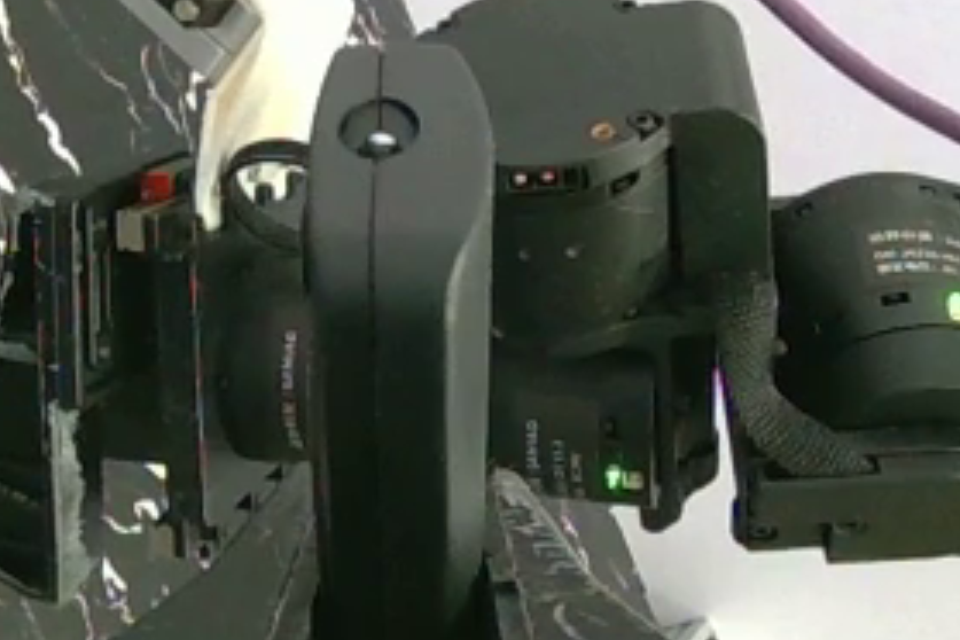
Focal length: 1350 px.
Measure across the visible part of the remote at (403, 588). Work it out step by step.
True size ≈ 1.1 cm
Endpoints: (321, 588), (473, 588)
Size in pixels = 473 − 321 = 152 px
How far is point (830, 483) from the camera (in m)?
0.27
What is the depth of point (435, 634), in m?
0.10
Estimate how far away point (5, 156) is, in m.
0.47
